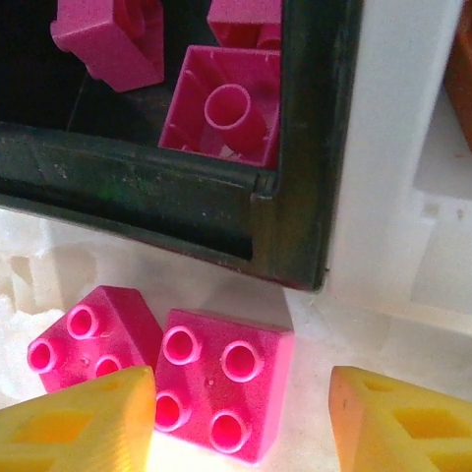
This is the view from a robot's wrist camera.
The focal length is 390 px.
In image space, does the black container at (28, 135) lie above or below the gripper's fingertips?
In the image, the black container at (28, 135) is above the gripper's fingertips.

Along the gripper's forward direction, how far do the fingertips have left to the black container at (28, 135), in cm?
Roughly 2.8 centimeters ahead of the tips.

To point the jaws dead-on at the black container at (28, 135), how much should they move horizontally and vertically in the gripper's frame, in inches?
Go 2.1 inches to the left and 2.1 inches up.

